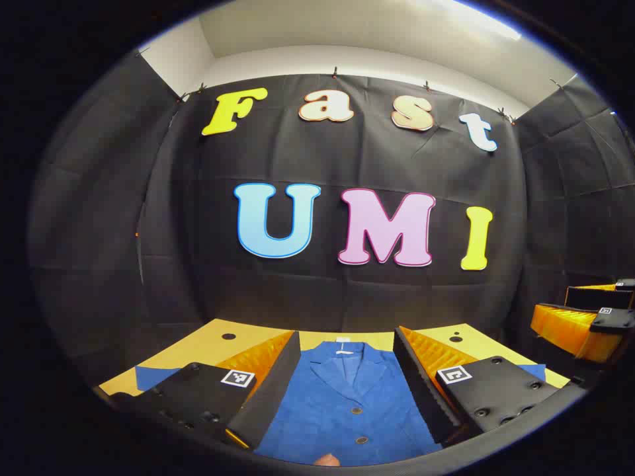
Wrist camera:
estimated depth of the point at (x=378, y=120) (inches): 29
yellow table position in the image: (x=210, y=344)
